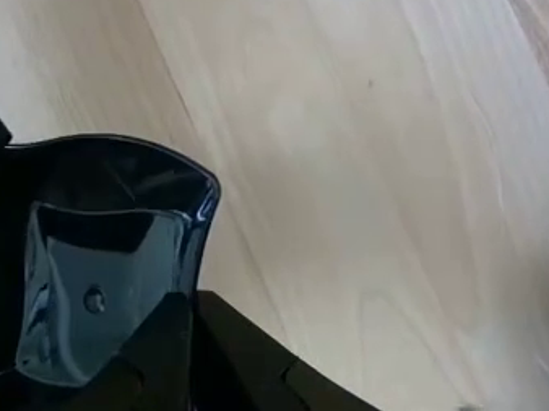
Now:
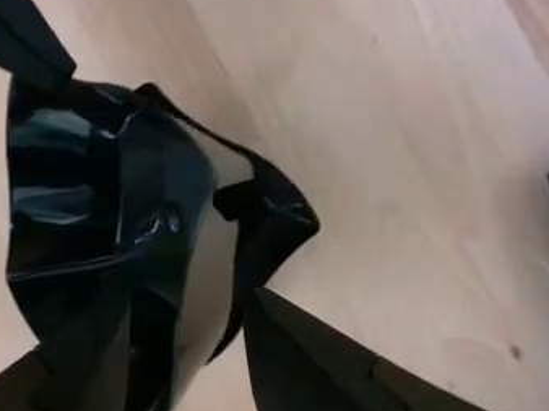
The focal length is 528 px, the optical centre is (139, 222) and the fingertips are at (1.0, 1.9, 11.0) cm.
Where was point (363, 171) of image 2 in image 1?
[343, 243]
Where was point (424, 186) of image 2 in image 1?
[417, 269]
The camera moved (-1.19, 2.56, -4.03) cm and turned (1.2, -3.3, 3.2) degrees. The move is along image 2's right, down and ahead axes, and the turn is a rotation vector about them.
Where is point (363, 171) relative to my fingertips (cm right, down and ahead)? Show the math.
Same point in image 1: (343, 243)
Lens distortion: small
With the camera's turn undone = (343, 243) rotated by (-1.2, 3.3, -3.2) degrees = (380, 242)
Disparity in y = 242 - 171 = 71 px
Pixels from centre = 242 - 222 = 20 px
Depth = (focal length * move down - pixels from centre * move ahead) / disparity = (528 * 2.56 - 20 * (-4.03)) / 71 = (1351.68 - (-80.6)) / 71 = 1432.28 / 71 = 20.2 cm
Right of the camera = (x - centre x) * depth / focal length = (363 - 139) * 20.2 / 528 = 8.6 cm
Down from the camera = (y - centre y) * depth / focal length = (171 - 222) * 20.2 / 528 = -2.0 cm
From the fingertips = (right, down, depth) - fingertips = (8.6, -2.0, 20.2) - (1.0, 1.9, 11.0) = (7.6, -3.9, 9.2) cm
If I closed now, would that point be between the fingertips? no
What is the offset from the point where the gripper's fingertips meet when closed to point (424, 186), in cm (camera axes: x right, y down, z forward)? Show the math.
Same point in image 1: (417, 269)
Lens distortion: small
With the camera's turn undone = (417, 269) rotated by (-1.2, 3.3, -3.2) degrees = (460, 265)
Disparity in y = 265 - 186 = 79 px
Pixels from centre = 265 - 222 = 43 px
Depth = (focal length * move down - pixels from centre * move ahead) / disparity = (528 * 2.56 - 43 * (-4.03)) / 79 = (1351.68 - (-173.29)) / 79 = 1524.97 / 79 = 19.3 cm
Right of the camera = (x - centre x) * depth / focal length = (424 - 139) * 19.3 / 528 = 10.4 cm
Down from the camera = (y - centre y) * depth / focal length = (186 - 222) * 19.3 / 528 = -1.3 cm
From the fingertips = (right, down, depth) - fingertips = (10.4, -1.3, 19.3) - (1.0, 1.9, 11.0) = (9.4, -3.2, 8.3) cm
If I closed now, would that point be between the fingertips? no
